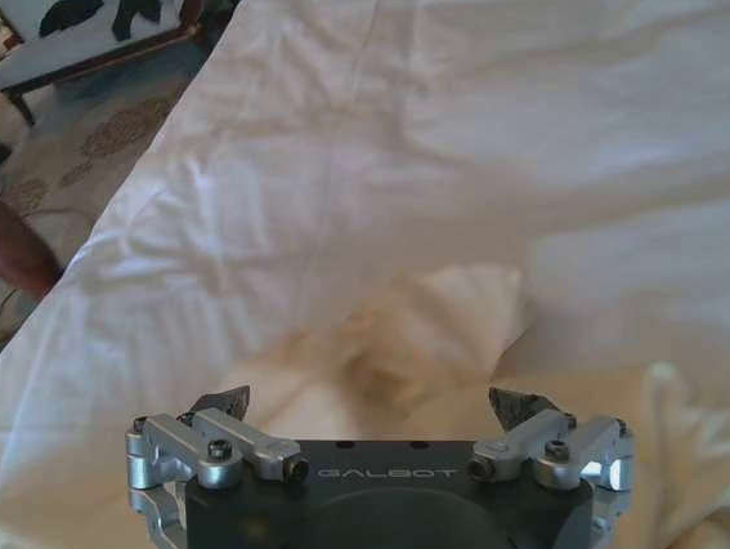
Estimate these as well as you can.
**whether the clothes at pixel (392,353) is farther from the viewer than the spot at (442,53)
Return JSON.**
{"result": false}

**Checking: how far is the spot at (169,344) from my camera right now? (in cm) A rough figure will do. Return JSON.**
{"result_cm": 53}

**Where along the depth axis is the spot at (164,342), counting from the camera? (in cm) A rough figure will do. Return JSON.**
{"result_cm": 54}

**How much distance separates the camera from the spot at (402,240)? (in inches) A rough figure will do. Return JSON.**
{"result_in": 21}

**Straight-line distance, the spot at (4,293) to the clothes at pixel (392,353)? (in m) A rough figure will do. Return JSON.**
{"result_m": 2.17}

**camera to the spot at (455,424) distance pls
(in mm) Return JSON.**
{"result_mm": 343}

